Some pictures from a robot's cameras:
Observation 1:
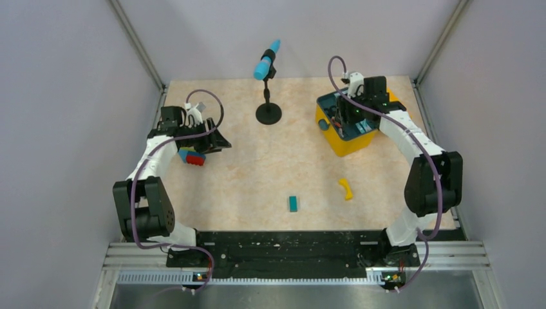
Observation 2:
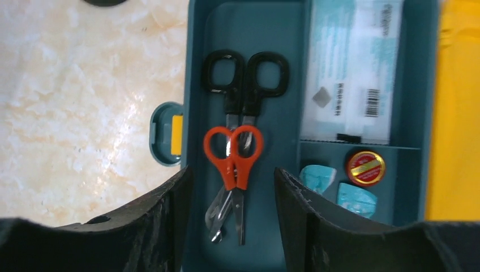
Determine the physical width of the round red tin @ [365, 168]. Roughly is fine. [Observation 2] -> Maybe 26 mm.
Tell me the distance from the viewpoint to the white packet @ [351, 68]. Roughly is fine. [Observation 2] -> Looks like 169 mm.
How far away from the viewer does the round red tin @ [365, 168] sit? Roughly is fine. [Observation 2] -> It's about 171 mm away.
